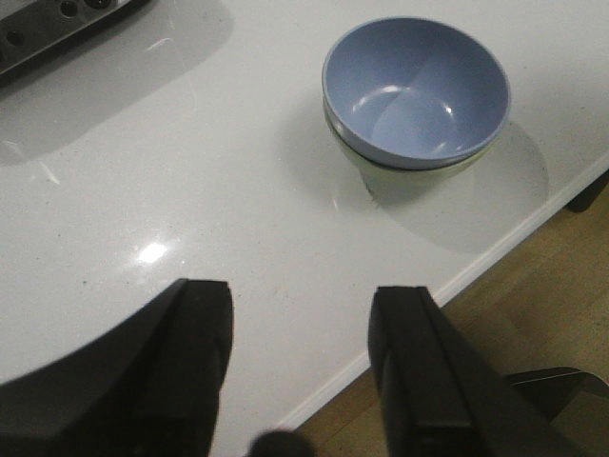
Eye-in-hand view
The spot at 86,213 appears at a camera distance of 15.6 in.
The picture puts the spot at 266,84 at a depth of 17.4 in.
The distance from the camera to the spot at 527,80 is 16.3 in.
The estimated depth of the spot at 2,207 from the camera is 16.0 in.
The distance between the lens and the spot at 258,398 is 12.4 in.
The vector from the spot at 527,80 to the spot at 2,207 has a length of 18.5 in.
The camera sees the spot at 9,162 at a depth of 16.9 in.
